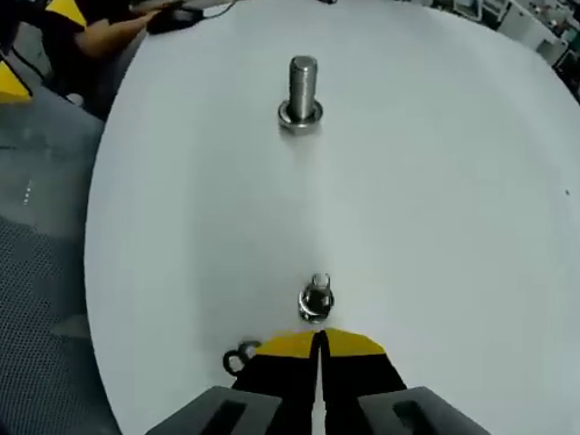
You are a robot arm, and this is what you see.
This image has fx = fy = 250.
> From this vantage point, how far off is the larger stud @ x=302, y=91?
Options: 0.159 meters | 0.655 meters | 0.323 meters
0.159 meters
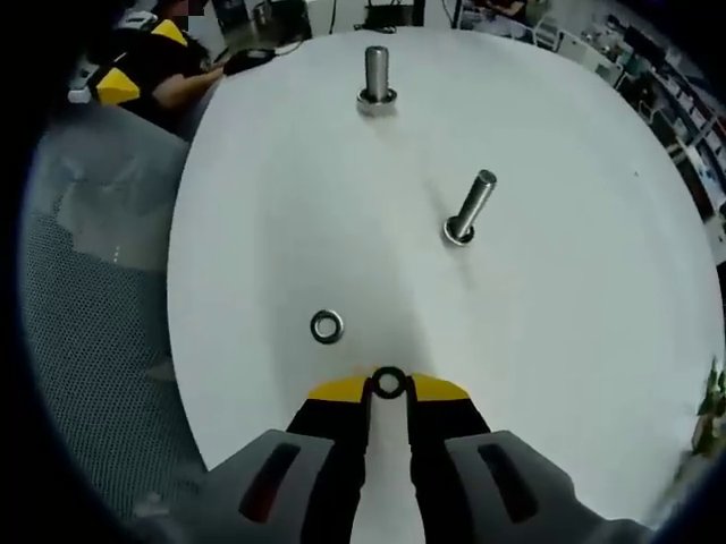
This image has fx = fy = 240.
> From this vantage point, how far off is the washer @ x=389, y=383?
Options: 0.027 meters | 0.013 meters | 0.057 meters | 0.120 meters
0.120 meters
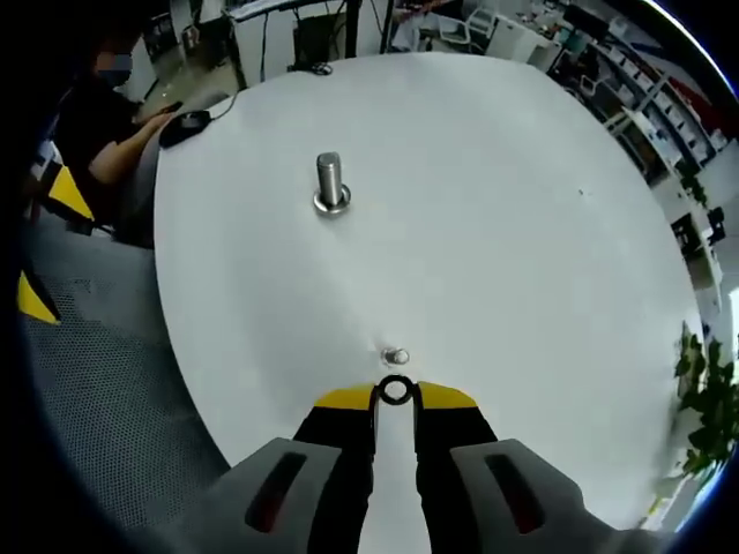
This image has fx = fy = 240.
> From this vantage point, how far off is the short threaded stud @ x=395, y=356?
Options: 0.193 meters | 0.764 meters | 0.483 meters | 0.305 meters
0.193 meters
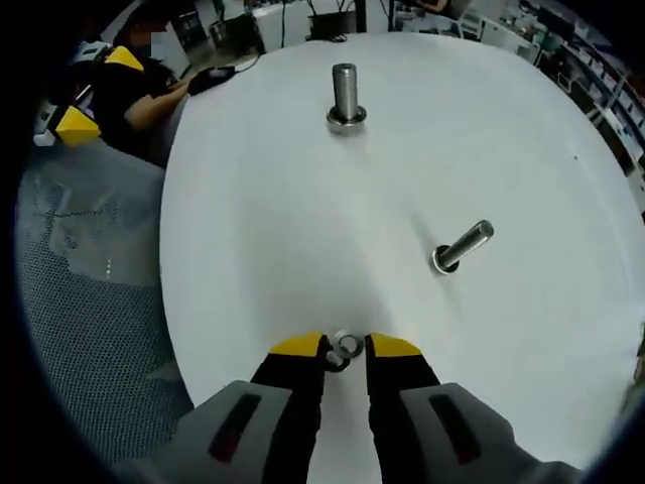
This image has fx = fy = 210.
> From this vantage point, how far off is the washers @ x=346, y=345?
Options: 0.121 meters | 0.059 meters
0.121 meters
